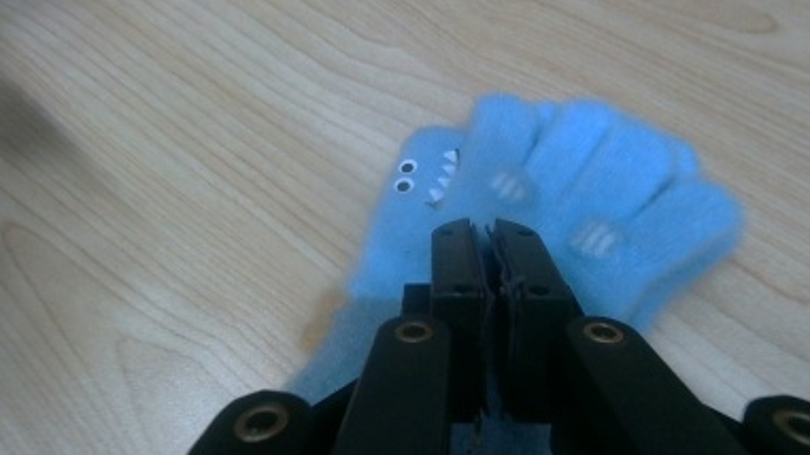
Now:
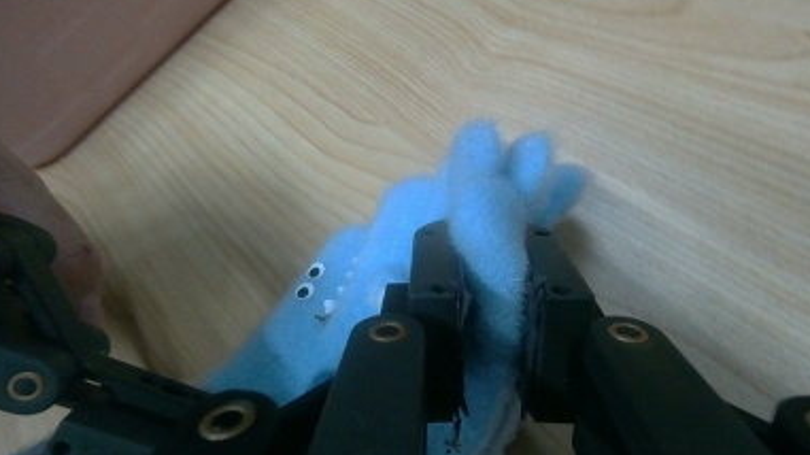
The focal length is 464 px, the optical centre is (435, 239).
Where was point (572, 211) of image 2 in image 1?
hidden
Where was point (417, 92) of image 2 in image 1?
[430, 18]
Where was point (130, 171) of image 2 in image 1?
[34, 66]
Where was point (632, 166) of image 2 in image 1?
[648, 107]
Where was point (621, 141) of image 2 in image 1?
[637, 85]
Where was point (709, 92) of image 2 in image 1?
[701, 52]
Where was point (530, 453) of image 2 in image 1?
hidden
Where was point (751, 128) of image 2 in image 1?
[736, 84]
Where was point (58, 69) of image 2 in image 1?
out of view
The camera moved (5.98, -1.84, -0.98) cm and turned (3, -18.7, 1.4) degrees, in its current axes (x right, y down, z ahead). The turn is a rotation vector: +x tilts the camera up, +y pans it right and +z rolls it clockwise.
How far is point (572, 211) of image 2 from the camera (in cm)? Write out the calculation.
In image 1: hidden, so can't triangulate
Depth by eye: about 13.5 cm
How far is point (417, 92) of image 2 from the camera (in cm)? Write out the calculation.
In image 1: (430, 18)
Lens distortion: small
Without the rotation = (430, 18) rotated by (-3, 18.7, -1.4) degrees = (579, 36)
Disparity in x = 579 - 417 = 162 px
Pixels from centre = 579 - 435 = 144 px
Depth = (focal length * move right - pixels from centre * move ahead) / disparity = (464 * 5.98 - 144 * (-0.98)) / 162 = (2774.72 - (-141.12)) / 162 = 2915.84 / 162 = 18.0 cm
